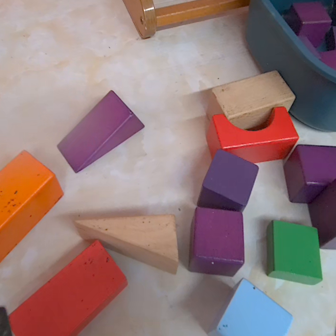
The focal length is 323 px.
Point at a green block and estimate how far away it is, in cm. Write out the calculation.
Pixel: (292, 252)
Edge pixels: (267, 252), (320, 252)
Apparent span = 320 − 267 = 53 px
True span ≈ 3.2 cm
Distance from the camera = focal length × true span ÷ apparent span = 323 × 3.2 ÷ 53 = 19.5 cm
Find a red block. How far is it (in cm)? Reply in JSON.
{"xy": [66, 304], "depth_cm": 17.7}
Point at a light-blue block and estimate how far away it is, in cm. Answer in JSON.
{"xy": [250, 324], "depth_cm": 16.3}
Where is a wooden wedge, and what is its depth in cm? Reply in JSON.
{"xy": [133, 239], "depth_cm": 18.4}
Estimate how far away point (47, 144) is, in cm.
24.9
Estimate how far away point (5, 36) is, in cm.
31.0
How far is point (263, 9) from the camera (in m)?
0.253
